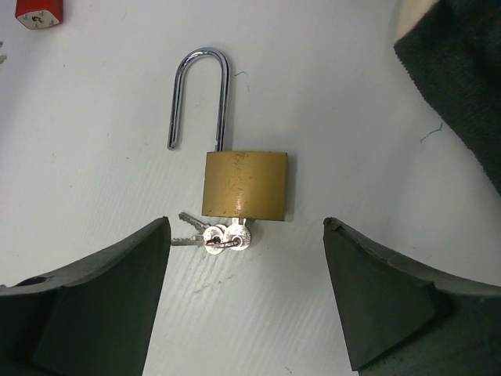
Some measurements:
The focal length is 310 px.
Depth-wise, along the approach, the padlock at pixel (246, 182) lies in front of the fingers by 48mm.
